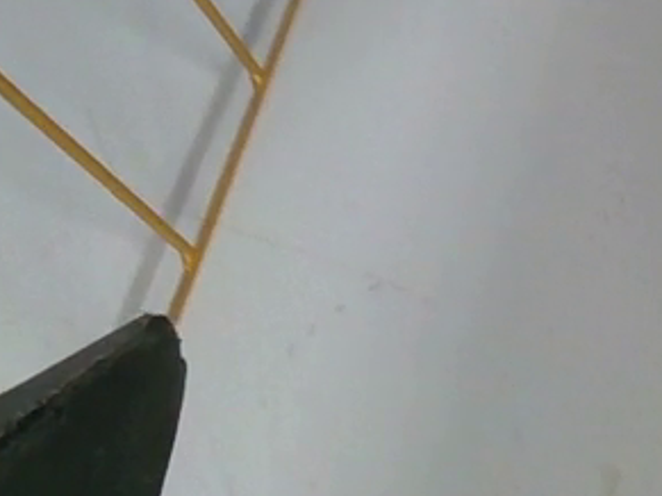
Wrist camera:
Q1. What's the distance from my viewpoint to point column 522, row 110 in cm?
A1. 47.2 centimeters.

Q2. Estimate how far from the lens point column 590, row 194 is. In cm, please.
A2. 47.0 centimeters.

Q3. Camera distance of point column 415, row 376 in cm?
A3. 41.5 centimeters.

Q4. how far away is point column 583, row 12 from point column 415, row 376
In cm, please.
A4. 22.2 centimeters.

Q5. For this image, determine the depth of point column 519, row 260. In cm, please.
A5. 44.7 centimeters.

